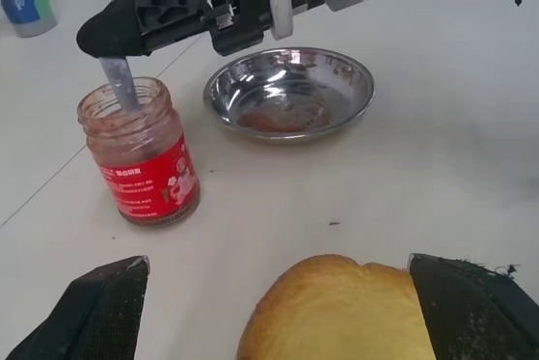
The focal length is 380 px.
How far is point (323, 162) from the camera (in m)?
0.28
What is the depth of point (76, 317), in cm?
6.6
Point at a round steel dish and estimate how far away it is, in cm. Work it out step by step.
Pixel: (298, 94)
Opposite edges: (203, 99), (373, 90)
Size in the image = √((373 - 203)² + (99 - 90)²) = 170 px
Actual size ≈ 13.7 cm
Depth = focal length · actual size / size in the image = 380 · 13.7 / 170 = 30.6 cm
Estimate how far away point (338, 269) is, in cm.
19.3
